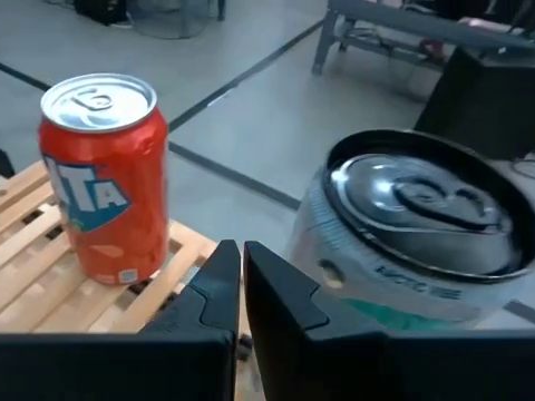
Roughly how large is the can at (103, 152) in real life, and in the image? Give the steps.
Physical span ≈ 12.5 cm
Edge pixels: (103, 74), (103, 282)
Apparent span = 282 - 74 = 208 px
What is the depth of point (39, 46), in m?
2.824
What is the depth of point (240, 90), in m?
2.487
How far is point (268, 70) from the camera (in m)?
2.729
